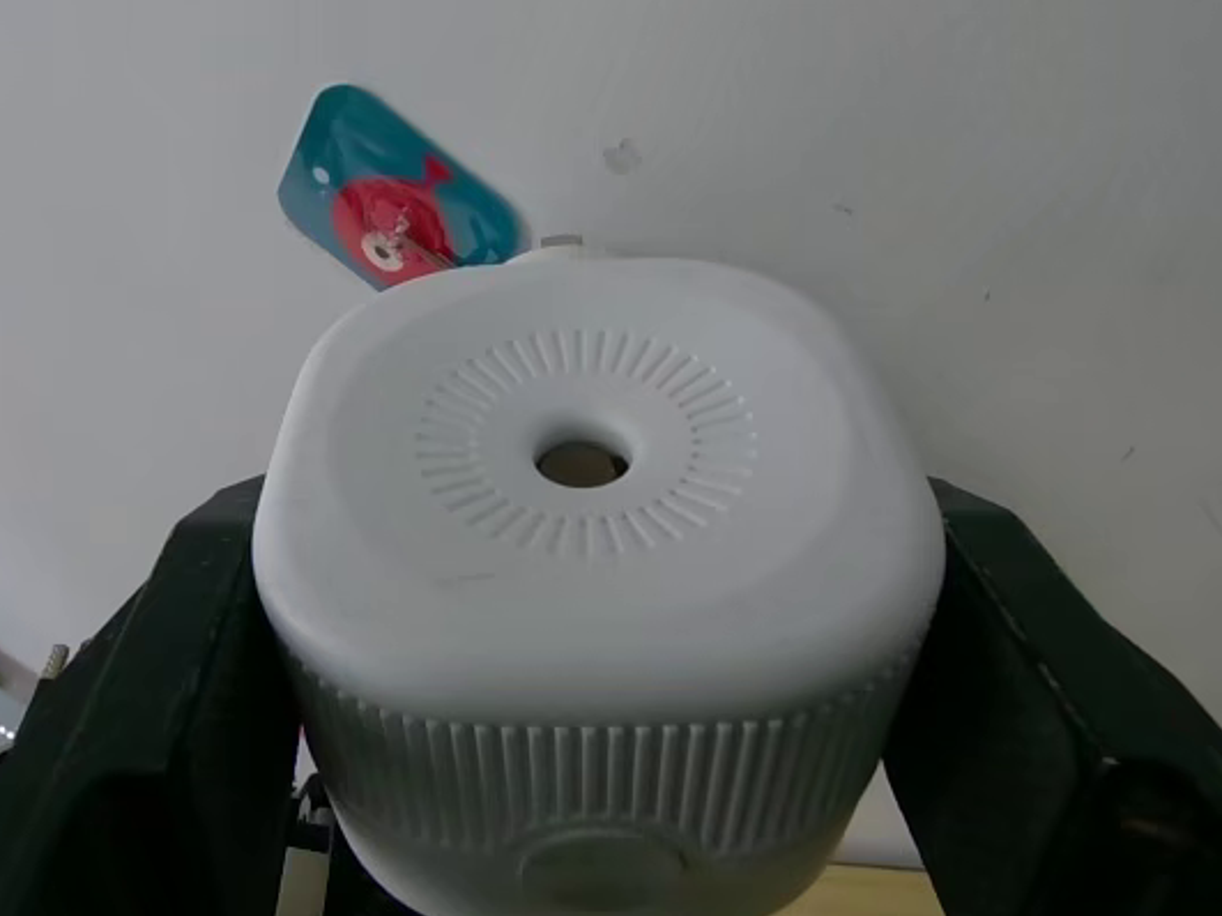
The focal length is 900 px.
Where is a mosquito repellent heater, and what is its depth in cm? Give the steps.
Location: (599, 546)
Endpoints: (261, 596), (935, 596)
Apparent size = 935 - 261 = 674 px
True size: about 5.0 cm
Distance = focal length * true size / apparent size = 900 * 5.0 / 674 = 6.7 cm
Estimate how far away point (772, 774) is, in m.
0.065
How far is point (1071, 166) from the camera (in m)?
0.209
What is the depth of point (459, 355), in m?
0.085
